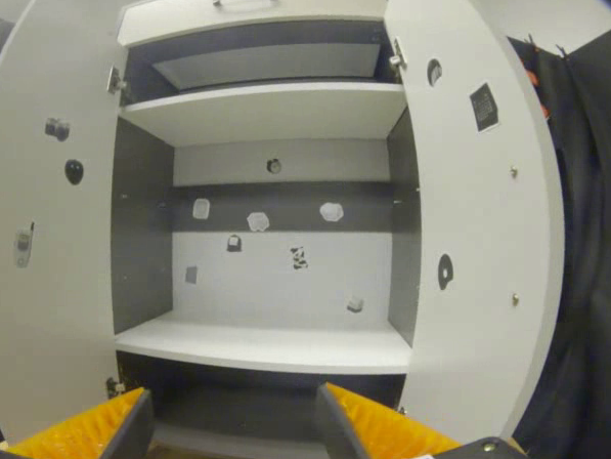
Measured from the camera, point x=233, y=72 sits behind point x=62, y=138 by 0.328 m.
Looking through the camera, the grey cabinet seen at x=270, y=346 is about 0.550 m away.
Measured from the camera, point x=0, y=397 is 0.187 m away.
